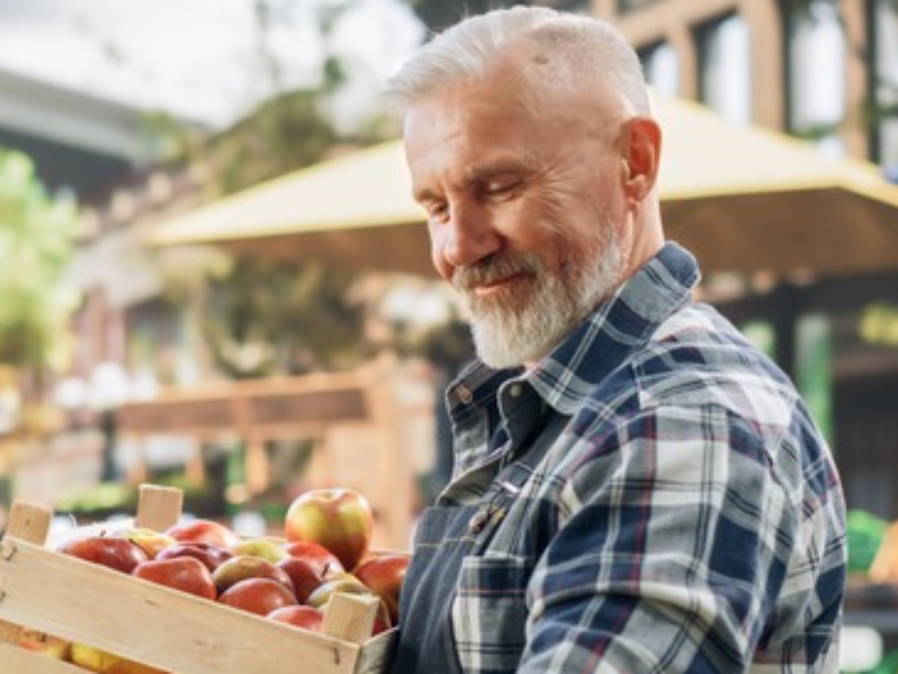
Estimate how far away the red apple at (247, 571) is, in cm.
212.3
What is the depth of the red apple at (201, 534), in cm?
232.8
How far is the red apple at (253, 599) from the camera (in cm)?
203.9
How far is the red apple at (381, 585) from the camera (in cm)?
227.2
